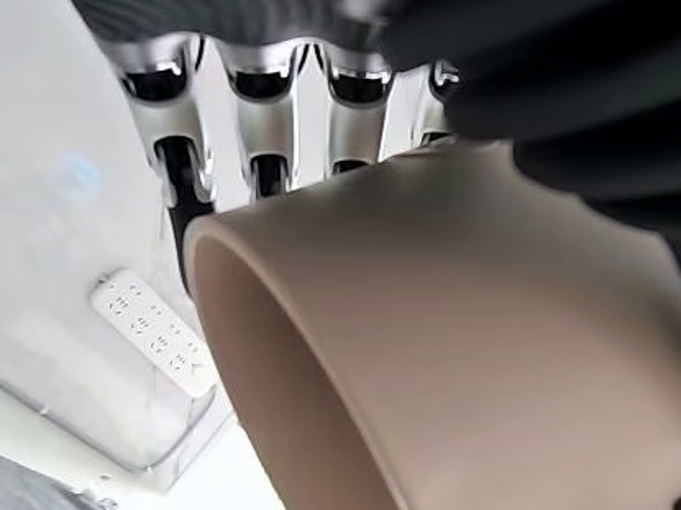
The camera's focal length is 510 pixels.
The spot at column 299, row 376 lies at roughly 14.6 cm from the camera.
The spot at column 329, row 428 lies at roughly 14.4 cm from the camera.
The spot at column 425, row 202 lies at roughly 8.7 cm from the camera.
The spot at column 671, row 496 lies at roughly 8.3 cm from the camera.
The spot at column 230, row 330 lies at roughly 14.0 cm from the camera.
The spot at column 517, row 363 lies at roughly 7.2 cm from the camera.
